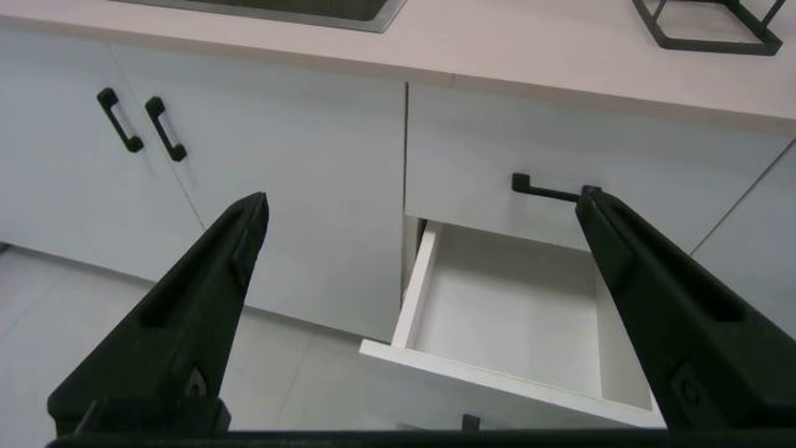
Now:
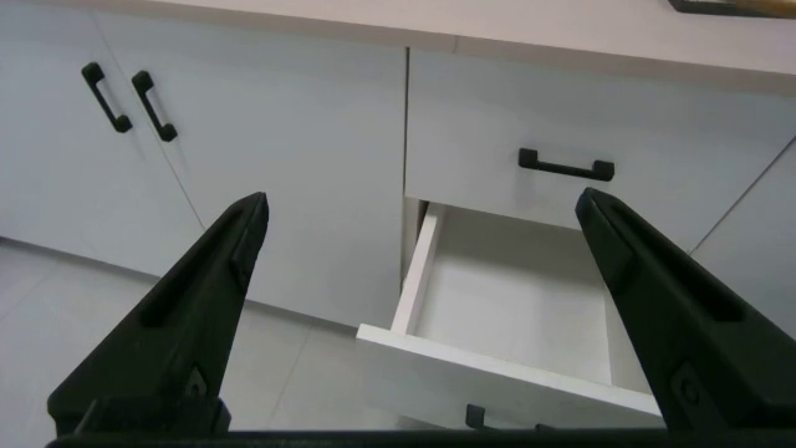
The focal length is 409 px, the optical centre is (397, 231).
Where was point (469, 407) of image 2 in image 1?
[465, 417]
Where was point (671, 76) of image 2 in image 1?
[652, 113]
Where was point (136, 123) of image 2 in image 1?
[147, 144]
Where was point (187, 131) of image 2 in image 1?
[196, 151]
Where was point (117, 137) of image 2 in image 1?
[128, 156]
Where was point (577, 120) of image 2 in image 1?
[567, 148]
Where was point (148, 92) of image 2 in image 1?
[160, 116]
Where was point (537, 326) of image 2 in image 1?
[532, 337]
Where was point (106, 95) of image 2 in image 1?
[119, 117]
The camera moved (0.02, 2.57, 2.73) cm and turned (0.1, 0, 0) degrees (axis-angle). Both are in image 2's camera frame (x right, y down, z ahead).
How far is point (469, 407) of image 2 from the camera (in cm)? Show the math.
In image 1: (465, 417)
Lens distortion: small
Without the rotation = (465, 417) rotated by (-0.1, 0, 0) degrees = (465, 418)
Shift in y = 418 - 407 = 11 px
Pixels from centre = 418 - 231 = 187 px
Depth = (focal length · move down - pixels from centre · move ahead) / shift = (409 · 2.57 - 187 · 2.73) / 11 = (1051.13 - 510.51) / 11 = 540.62 / 11 = 49.1 cm
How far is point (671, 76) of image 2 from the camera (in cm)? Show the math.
In image 1: (652, 113)
Lens distortion: small
Without the rotation = (652, 113) rotated by (-0.1, 0, 0) degrees = (652, 114)
Shift in y = 114 - 76 = 38 px
Pixels from centre = 114 - 231 = -117 px
Depth = (focal length · move down - pixels from centre · move ahead) / shift = (409 · 2.57 - (-117) · 2.73) / 38 = (1051.13 - (-319.41)) / 38 = 1370.54 / 38 = 36.1 cm
